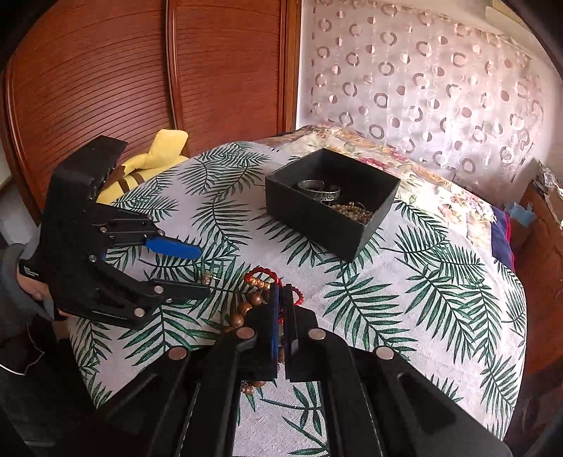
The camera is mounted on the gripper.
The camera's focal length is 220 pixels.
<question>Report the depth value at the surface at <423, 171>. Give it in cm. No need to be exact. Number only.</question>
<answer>104</answer>
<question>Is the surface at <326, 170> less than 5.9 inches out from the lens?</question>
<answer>No.</answer>
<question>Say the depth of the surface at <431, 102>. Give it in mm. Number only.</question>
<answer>1206</answer>
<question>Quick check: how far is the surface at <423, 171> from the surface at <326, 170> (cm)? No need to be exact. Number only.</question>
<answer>110</answer>
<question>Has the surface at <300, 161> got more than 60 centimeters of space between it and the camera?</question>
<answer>No.</answer>
